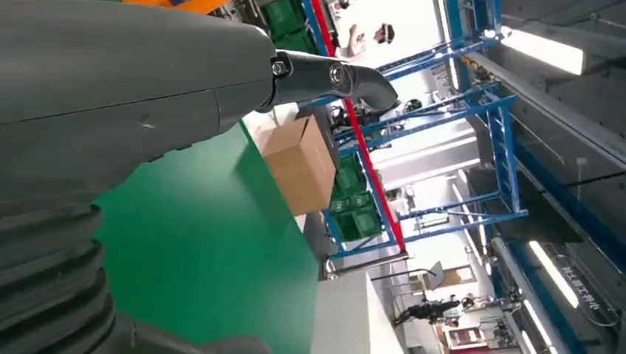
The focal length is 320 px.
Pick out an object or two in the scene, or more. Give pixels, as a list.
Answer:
- brown cardboard box (302, 165)

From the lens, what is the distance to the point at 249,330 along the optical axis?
56.5 cm
